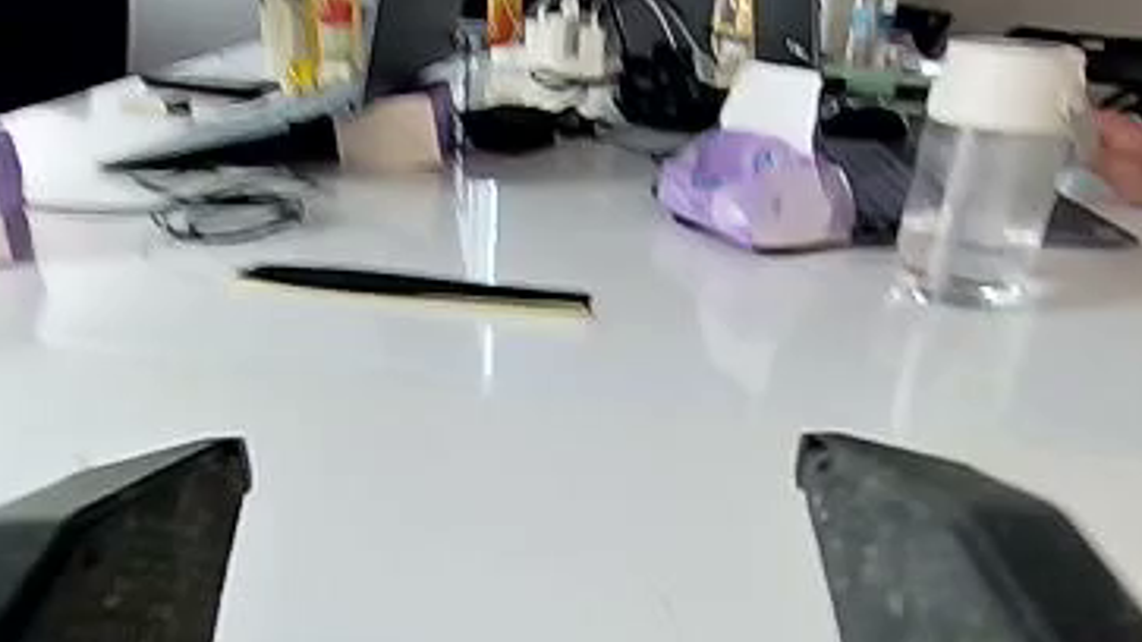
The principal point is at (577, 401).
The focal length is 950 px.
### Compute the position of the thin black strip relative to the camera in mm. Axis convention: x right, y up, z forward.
(-85, 68, 577)

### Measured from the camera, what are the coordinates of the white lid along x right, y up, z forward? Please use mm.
(259, 181, 545)

